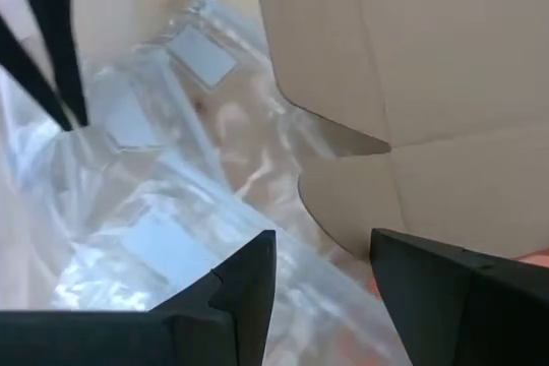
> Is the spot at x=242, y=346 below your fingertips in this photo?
yes
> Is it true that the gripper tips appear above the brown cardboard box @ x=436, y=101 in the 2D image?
no
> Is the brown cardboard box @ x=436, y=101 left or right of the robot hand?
right
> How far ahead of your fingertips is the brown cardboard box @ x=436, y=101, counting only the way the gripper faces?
~0.045 meters
